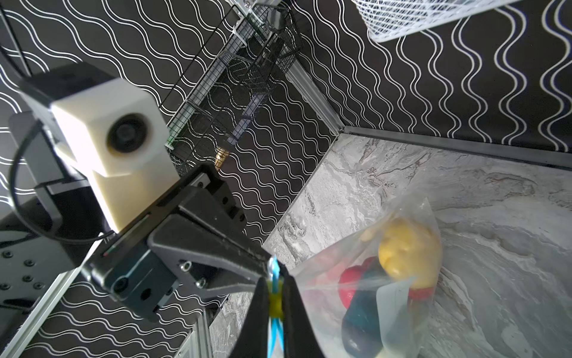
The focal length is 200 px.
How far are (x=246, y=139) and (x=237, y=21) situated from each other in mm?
266

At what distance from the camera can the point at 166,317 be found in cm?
60.5

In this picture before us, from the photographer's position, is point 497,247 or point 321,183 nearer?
point 497,247

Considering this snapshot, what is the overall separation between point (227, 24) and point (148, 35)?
0.172 meters

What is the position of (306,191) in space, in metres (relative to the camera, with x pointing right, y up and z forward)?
(0.092, -0.053, 0.612)

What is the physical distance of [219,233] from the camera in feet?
0.391

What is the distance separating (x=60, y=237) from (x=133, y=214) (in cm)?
8.6

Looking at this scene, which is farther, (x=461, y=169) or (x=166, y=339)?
(x=166, y=339)

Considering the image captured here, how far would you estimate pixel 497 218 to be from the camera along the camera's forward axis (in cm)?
29.3

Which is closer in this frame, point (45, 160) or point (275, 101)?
point (45, 160)

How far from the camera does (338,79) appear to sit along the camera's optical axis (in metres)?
0.516

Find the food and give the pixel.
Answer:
(405, 251)

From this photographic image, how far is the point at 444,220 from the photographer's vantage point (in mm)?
335

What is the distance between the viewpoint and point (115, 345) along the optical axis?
21.88 inches

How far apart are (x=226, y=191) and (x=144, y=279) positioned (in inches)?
3.19

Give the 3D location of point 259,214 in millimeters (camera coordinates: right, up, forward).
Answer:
(-55, -125, 661)

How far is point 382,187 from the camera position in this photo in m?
0.444

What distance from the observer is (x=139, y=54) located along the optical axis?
1.388 ft
